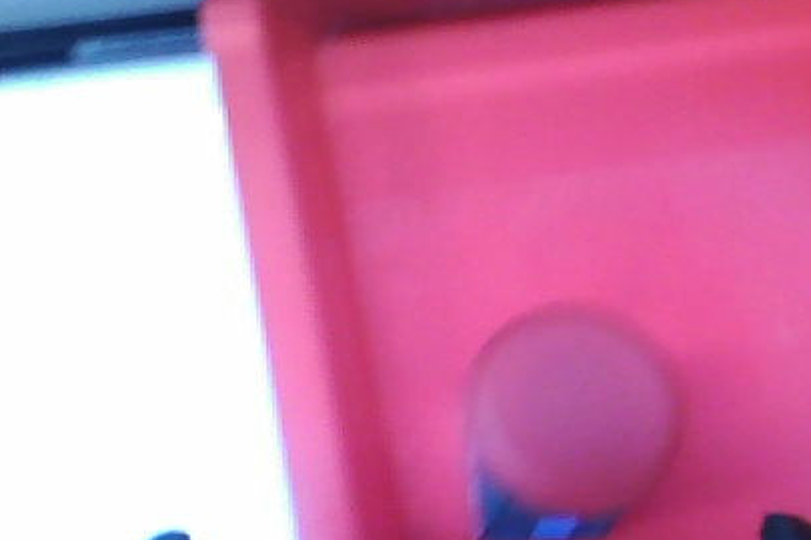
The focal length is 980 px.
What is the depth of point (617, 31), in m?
0.28
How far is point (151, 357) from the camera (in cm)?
24.6
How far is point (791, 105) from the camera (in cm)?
27.8
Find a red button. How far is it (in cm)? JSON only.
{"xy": [573, 417], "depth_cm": 16.9}
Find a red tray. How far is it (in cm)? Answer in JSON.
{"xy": [289, 275], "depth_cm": 22.1}
